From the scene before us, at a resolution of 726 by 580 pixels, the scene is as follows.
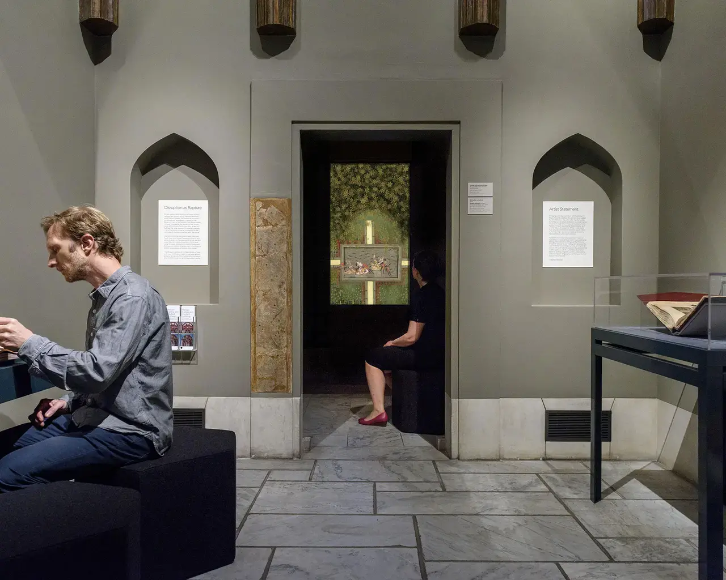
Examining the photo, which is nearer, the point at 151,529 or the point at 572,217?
the point at 151,529

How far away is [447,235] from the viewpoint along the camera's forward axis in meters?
4.43

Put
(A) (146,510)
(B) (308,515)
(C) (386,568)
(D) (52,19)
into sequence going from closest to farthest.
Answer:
(A) (146,510)
(C) (386,568)
(B) (308,515)
(D) (52,19)

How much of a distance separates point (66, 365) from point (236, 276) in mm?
2341

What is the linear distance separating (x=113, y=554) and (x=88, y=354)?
0.74 m

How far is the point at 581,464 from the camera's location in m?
4.15

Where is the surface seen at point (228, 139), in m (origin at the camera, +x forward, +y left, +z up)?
(4.29, 1.12, 1.25)

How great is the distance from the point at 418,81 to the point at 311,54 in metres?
0.91

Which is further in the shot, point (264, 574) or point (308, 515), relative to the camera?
point (308, 515)

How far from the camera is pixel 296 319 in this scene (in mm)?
4285

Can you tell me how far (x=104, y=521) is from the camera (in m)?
1.75

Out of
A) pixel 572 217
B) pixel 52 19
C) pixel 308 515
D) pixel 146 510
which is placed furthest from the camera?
pixel 572 217

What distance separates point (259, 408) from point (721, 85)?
4154 millimetres

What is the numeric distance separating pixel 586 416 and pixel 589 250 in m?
1.41

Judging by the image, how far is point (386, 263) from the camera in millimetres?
7578

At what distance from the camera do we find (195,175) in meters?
4.55

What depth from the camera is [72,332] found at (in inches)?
158

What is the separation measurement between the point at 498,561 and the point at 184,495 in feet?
5.20

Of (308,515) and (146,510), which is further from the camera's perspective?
(308,515)

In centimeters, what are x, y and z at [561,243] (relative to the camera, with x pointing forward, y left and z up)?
(449, -173, 41)

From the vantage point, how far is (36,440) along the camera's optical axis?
7.59 ft

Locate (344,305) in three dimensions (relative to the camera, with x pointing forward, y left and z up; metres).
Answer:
(7.68, 0.27, -0.22)

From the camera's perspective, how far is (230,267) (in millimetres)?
4285
